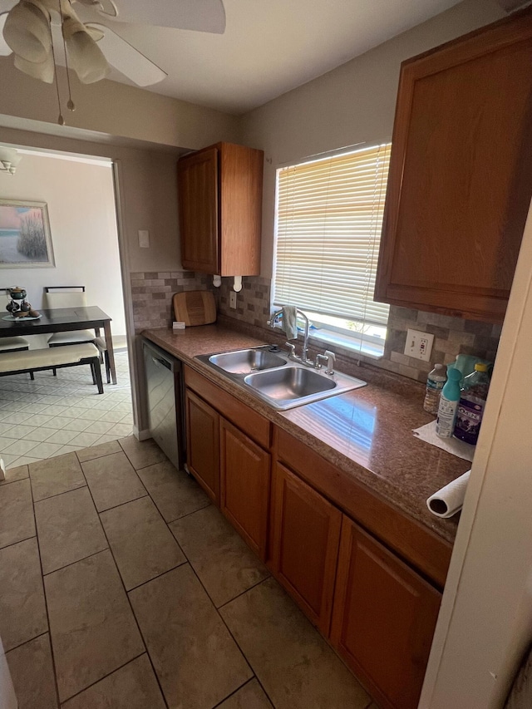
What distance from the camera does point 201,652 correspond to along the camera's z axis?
1.36m

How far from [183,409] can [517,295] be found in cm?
192

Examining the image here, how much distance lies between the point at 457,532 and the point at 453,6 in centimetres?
173

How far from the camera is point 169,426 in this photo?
2361mm

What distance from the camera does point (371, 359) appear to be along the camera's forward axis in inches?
67.9

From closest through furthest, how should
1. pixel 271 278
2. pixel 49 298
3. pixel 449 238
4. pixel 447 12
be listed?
pixel 449 238, pixel 447 12, pixel 271 278, pixel 49 298

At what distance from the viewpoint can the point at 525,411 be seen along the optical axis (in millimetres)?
605

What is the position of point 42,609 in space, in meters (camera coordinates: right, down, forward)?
(-0.95, 1.08, 1.49)

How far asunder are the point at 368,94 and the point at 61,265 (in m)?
4.27

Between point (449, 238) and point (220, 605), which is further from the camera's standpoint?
point (220, 605)

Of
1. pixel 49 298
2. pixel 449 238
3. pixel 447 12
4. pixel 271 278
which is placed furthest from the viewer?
pixel 49 298

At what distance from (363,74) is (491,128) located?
941 mm

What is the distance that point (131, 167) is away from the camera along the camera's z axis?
2307 mm

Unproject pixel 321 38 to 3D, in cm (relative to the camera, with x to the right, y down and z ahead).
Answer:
(23, -134, 149)

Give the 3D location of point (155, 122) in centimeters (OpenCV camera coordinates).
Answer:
(-66, -138, 210)

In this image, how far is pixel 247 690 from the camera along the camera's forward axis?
4.09ft

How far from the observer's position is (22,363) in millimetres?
3324

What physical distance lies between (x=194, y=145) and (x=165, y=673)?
270 cm

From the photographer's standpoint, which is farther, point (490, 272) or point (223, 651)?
point (223, 651)

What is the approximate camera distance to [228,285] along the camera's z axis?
2719 millimetres

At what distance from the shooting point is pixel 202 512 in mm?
2062

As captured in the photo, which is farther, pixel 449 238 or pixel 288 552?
pixel 288 552

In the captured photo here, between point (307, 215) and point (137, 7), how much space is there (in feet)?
3.94
